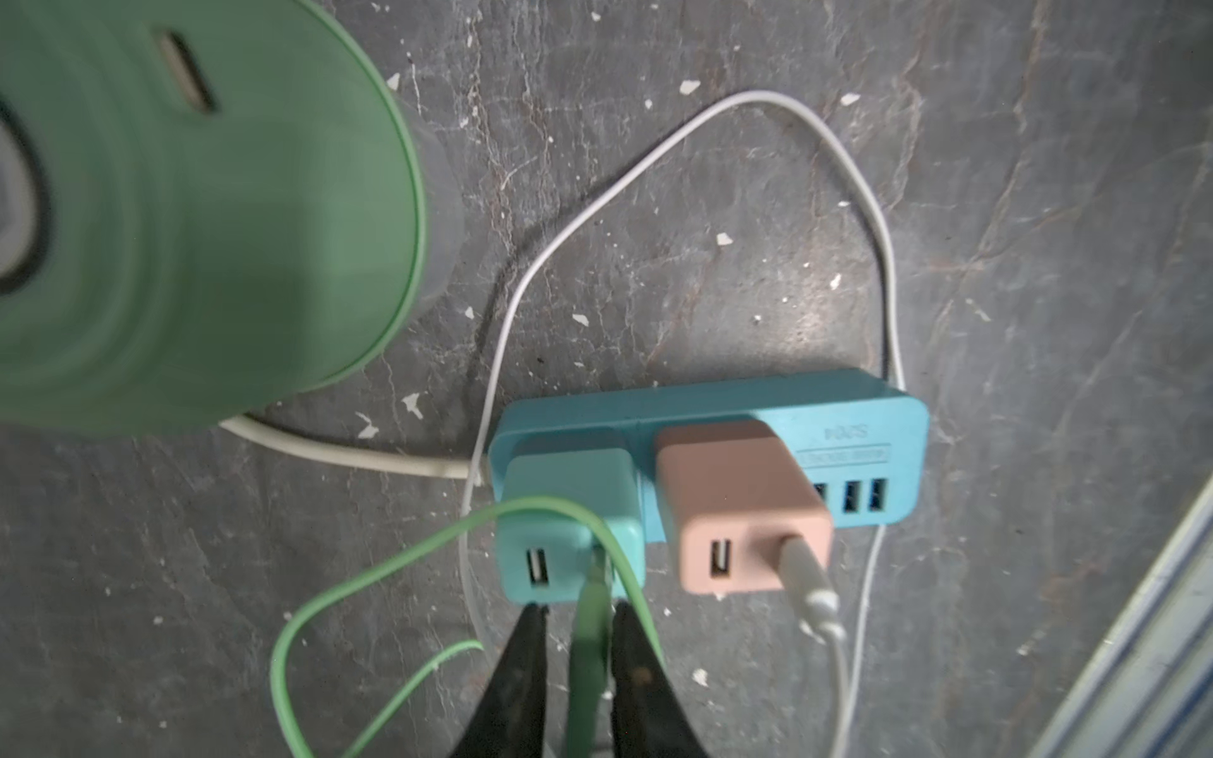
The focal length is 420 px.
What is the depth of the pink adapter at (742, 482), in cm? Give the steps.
True span ≈ 4.9 cm
Edges: (736, 421), (755, 592)
Span in pixels = √((755 - 736)² + (592 - 421)²) = 172 px
Distance from the camera = focal length × true span / span in pixels = 420 × 4.9 / 172 = 12.0 cm
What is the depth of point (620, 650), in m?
0.08
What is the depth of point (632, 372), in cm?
17.7
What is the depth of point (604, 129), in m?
0.15
